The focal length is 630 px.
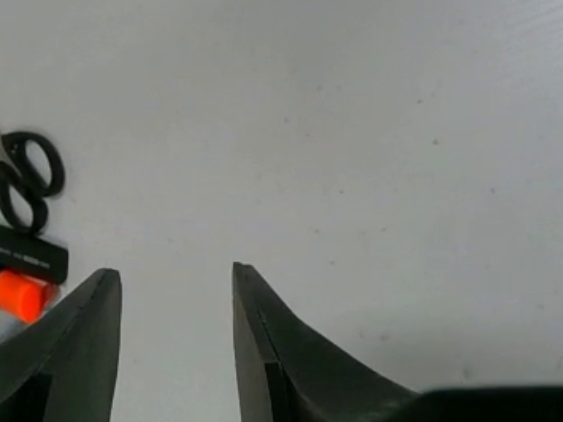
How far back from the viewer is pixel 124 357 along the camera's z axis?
1.157 ft

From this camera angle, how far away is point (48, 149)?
0.363 m

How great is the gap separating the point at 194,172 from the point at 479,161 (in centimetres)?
13.7

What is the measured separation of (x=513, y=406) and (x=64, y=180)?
36.1 cm

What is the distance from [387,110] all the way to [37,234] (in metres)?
0.237

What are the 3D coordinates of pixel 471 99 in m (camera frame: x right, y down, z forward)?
(0.071, -0.042, 0.246)

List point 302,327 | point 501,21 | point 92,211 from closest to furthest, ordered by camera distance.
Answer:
point 302,327
point 501,21
point 92,211

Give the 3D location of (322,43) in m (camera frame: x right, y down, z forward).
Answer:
(0.017, -0.072, 0.274)

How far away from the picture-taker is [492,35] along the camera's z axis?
0.789 ft

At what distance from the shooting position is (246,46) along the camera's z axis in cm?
29.3

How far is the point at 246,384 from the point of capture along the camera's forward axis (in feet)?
0.338

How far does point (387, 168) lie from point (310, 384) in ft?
0.635

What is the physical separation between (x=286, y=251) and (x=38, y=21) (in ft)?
0.706

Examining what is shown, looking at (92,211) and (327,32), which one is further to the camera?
(92,211)

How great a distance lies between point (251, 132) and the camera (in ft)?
0.973

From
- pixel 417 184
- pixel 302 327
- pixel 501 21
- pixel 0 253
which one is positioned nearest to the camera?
pixel 302 327

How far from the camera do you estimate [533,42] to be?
23.4 centimetres

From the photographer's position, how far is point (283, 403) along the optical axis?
0.237 ft

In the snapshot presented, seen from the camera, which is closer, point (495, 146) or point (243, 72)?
point (495, 146)

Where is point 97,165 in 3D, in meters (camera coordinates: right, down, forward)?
(-0.106, -0.026, 0.351)

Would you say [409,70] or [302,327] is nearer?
[302,327]

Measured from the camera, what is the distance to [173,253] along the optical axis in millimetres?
328

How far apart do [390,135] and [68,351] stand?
0.643 feet
